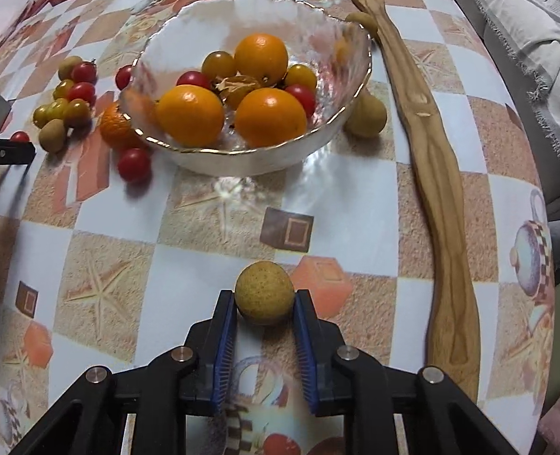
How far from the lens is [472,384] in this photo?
0.11 m

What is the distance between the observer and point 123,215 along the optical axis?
14.9cm

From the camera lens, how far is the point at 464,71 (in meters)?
0.17

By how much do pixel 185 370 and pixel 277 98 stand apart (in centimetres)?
12.1

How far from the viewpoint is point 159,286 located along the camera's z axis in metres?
0.14

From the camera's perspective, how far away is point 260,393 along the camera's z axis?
0.12 meters

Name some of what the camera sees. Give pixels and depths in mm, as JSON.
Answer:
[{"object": "longan", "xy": [265, 298], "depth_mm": 110}]

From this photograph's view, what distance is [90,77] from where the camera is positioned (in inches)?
7.07

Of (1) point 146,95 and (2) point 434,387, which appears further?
(1) point 146,95

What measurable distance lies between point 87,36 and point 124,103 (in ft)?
0.79

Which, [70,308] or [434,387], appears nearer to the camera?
[434,387]

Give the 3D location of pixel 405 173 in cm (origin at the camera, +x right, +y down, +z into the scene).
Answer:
(7.4, -3.1, 15.5)

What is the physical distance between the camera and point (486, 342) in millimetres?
116

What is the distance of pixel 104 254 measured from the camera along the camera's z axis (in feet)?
0.47

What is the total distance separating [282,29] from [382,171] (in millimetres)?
114

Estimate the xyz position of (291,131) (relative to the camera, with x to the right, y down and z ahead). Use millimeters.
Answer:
(6, -46, 131)

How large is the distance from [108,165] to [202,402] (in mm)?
160

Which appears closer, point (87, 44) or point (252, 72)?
point (252, 72)
